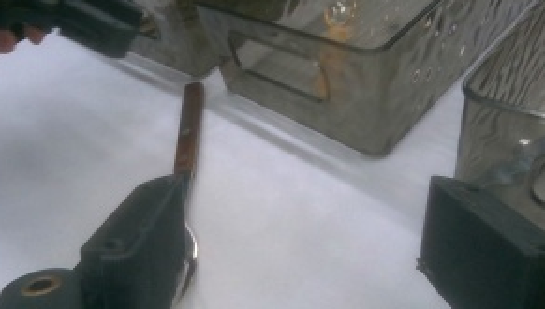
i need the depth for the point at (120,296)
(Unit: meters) It's 0.065 m away.
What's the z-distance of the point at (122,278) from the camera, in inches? I'd estimate 2.5 in.
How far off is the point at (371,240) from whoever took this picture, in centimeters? Depth: 21.2 cm.
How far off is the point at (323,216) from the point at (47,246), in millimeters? About 177 mm.
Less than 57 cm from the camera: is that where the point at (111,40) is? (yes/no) yes
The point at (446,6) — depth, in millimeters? 224 mm, roughly.
